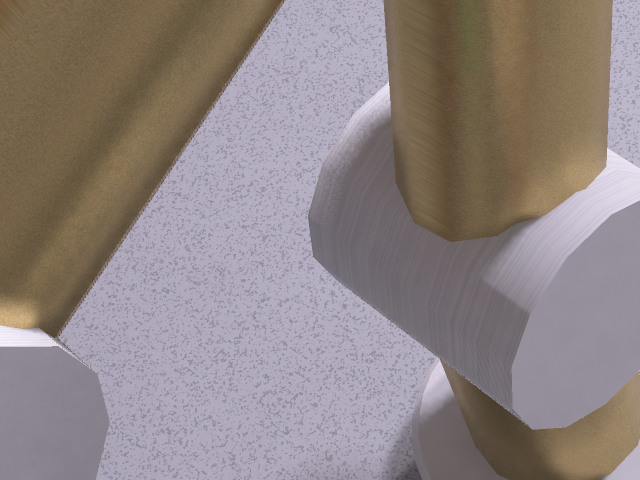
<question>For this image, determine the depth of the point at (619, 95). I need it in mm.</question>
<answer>roughly 962 mm</answer>
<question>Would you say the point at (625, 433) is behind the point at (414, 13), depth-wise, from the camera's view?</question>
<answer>yes</answer>
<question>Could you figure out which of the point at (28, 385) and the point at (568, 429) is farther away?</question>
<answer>the point at (568, 429)</answer>
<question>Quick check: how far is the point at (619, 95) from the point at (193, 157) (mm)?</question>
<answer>roughly 228 mm</answer>
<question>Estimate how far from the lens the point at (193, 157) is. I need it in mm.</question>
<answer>roughly 1014 mm</answer>
